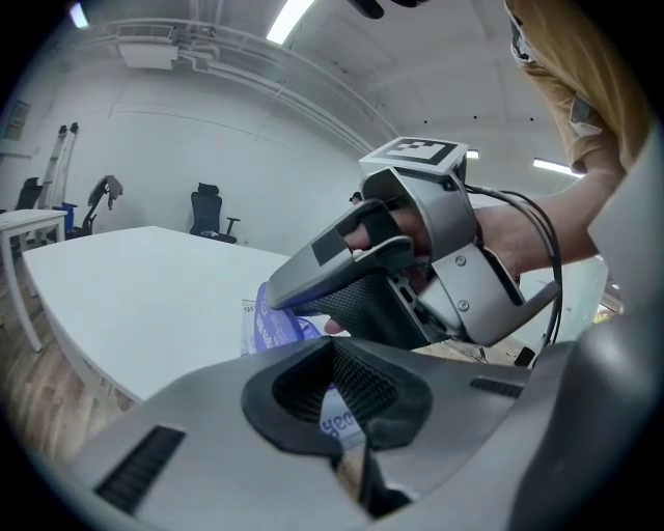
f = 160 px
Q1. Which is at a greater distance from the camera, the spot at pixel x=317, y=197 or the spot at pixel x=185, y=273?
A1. the spot at pixel x=317, y=197

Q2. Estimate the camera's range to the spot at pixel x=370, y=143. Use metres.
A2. 2.99m

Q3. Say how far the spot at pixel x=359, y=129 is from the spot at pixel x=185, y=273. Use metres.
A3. 3.91m

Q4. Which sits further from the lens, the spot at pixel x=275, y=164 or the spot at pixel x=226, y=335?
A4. the spot at pixel x=275, y=164

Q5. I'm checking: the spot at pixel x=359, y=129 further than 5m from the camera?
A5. no

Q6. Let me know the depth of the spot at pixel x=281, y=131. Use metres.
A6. 2.13m

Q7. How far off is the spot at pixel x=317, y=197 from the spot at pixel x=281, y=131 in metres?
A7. 1.39m

